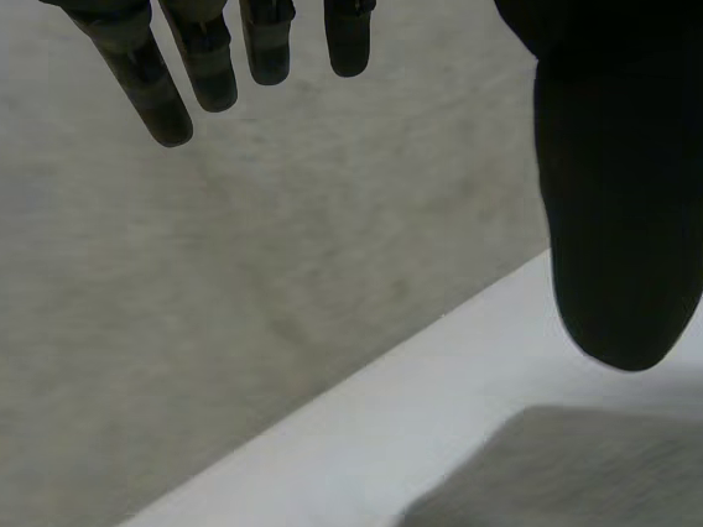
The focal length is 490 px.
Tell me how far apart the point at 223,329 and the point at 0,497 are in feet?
0.942

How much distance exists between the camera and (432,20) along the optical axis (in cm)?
78.5

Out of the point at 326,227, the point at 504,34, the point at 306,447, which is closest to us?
the point at 306,447

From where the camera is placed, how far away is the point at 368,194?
0.724m

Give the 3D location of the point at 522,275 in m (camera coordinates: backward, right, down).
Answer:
(-0.792, 0.282, 0.019)

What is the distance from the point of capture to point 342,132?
713 mm

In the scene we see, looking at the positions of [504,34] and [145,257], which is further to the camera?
[504,34]

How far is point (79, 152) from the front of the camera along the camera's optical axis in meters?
0.579

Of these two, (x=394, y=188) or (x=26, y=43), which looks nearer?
(x=26, y=43)

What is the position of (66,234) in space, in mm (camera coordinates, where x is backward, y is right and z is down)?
(-569, -330, -34)

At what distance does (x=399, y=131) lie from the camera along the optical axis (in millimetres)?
750

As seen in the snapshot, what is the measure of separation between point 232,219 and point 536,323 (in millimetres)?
422

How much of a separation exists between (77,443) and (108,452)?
0.035 metres

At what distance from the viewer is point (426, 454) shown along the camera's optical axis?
44.6 centimetres

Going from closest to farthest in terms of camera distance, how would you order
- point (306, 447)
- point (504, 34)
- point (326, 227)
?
point (306, 447)
point (326, 227)
point (504, 34)

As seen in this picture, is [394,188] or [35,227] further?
[394,188]

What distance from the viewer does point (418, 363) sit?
64.5 centimetres

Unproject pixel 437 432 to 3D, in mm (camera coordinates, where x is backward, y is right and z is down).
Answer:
(-479, 85, 168)

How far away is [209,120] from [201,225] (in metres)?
0.140

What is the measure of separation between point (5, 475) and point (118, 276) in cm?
24.0

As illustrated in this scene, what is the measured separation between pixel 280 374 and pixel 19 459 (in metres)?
0.299

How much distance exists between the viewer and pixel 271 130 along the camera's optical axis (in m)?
0.672

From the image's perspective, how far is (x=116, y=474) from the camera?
0.573 meters
